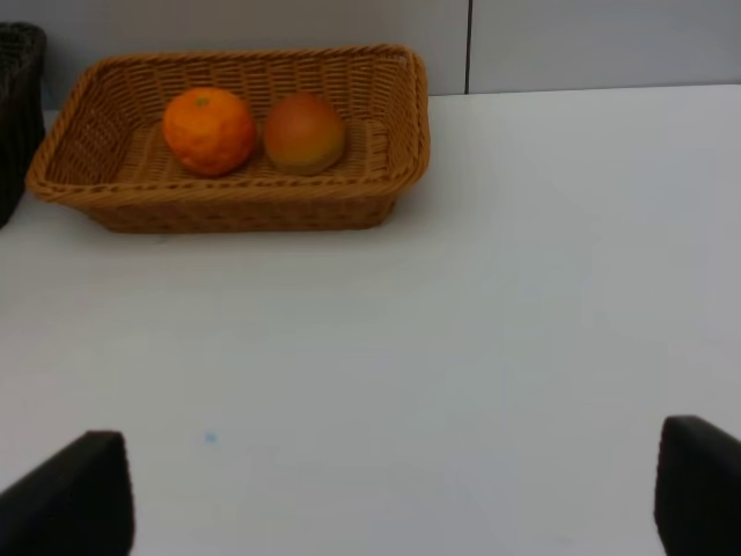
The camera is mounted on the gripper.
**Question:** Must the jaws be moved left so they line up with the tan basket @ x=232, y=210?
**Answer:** yes

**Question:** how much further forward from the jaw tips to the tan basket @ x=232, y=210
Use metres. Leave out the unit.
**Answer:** 0.412

